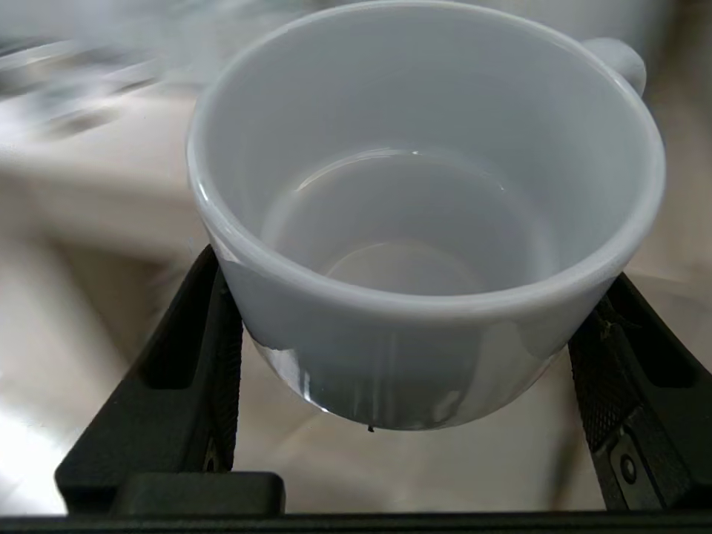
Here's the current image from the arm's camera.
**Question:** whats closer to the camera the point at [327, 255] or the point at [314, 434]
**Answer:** Should be the point at [327, 255].

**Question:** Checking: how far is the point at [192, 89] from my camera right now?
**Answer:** It's roughly 72.6 cm from the lens.

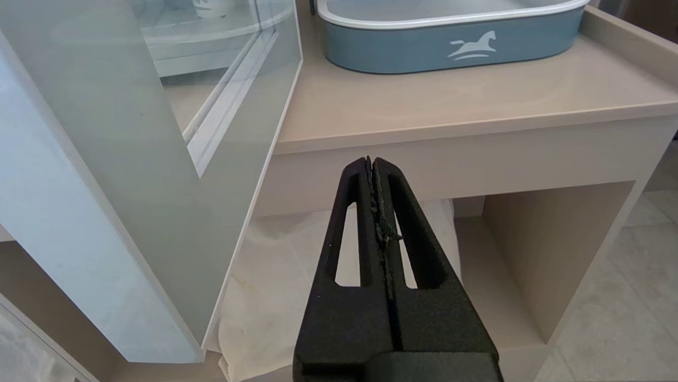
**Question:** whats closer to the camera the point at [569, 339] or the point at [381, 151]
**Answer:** Should be the point at [381, 151].

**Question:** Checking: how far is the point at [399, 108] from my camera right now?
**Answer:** It's roughly 38.6 cm from the lens.

